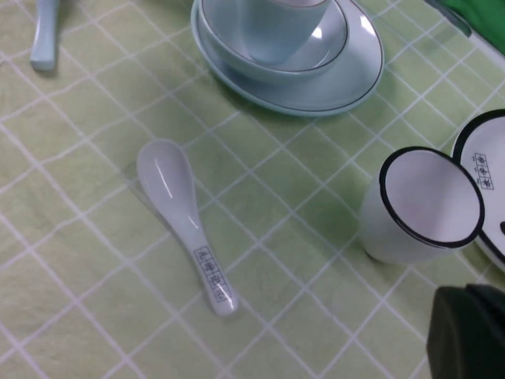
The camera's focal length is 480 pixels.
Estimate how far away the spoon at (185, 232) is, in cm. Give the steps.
Physical size ≈ 13.2 cm
Opposite edges: (153, 141), (214, 311)
Size in pixels = √((214 - 153)² + (311 - 141)²) = 181 px
Distance from the camera = focal length · physical size / size in pixels = 480 · 13.2 / 181 = 35.0 cm
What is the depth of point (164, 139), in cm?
39.9
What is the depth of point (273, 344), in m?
0.335
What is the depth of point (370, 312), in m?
0.363
